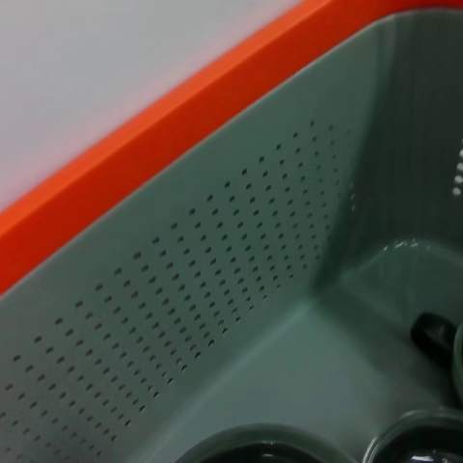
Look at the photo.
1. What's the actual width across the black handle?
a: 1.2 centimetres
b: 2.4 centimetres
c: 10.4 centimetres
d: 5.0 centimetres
b
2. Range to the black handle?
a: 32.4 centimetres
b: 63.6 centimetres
a
